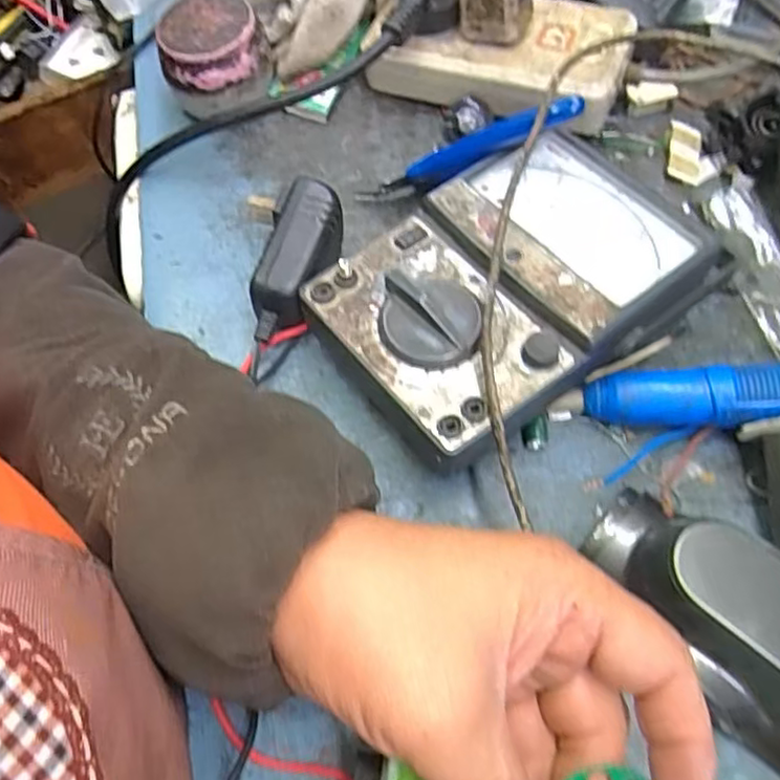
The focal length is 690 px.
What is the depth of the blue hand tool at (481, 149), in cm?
35.5
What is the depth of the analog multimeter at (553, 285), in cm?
33.3
